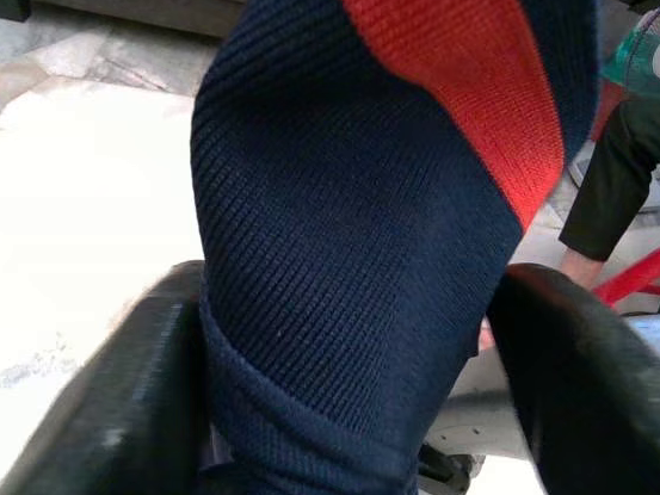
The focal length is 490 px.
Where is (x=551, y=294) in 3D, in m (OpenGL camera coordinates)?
(0.038, -0.008, -0.083)

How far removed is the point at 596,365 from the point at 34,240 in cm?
101.3

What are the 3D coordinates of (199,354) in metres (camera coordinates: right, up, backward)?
(-0.020, -0.016, -0.072)

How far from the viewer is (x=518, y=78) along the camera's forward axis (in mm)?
70

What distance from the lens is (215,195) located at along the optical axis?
0.064 m

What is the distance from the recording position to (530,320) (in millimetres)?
85

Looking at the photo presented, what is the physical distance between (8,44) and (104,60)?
0.737 ft

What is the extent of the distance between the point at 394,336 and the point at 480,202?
0.025 meters

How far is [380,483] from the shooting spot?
0.242 feet

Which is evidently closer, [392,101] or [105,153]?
[392,101]

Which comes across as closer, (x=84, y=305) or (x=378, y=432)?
(x=378, y=432)

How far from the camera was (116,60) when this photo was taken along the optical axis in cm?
124.0

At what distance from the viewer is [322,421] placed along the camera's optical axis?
0.219 ft

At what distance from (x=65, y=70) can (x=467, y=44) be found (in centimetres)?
136.0

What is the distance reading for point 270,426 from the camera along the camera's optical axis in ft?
0.220

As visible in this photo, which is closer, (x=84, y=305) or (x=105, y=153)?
(x=84, y=305)

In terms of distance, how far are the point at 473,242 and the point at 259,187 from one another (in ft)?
0.117

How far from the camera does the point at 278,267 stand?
0.066 metres

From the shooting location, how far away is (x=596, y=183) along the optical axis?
908 mm

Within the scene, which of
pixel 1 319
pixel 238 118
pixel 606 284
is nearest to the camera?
pixel 238 118

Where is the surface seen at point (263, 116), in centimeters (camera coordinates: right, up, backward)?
(-0.9, 1.7, -6.3)

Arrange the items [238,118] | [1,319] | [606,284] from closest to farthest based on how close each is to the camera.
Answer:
[238,118]
[1,319]
[606,284]

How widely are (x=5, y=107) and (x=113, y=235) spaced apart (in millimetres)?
442
